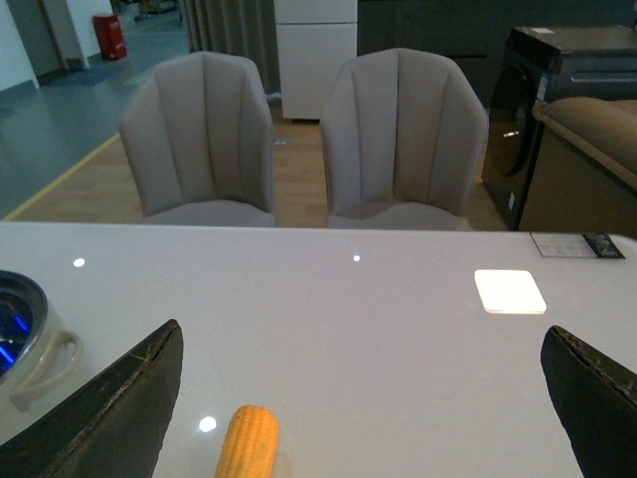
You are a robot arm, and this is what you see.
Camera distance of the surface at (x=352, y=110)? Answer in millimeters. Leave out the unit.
1160
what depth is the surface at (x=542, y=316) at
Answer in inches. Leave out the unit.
24.1
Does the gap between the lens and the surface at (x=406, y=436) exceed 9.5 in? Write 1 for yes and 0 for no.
1
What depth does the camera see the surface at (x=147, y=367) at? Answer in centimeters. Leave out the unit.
8.3
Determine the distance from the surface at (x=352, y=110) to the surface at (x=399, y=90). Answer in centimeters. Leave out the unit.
13.5
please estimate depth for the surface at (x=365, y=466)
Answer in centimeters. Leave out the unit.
42.6
